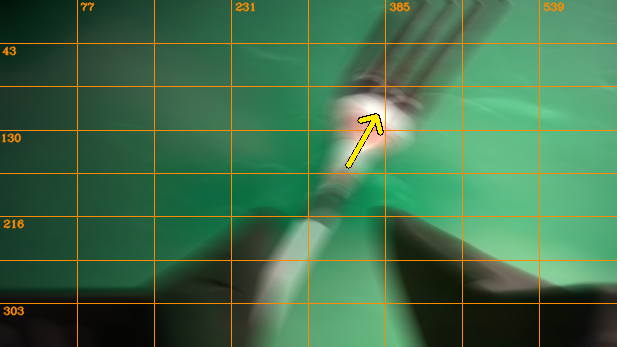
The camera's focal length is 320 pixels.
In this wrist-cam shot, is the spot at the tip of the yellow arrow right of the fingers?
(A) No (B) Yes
B
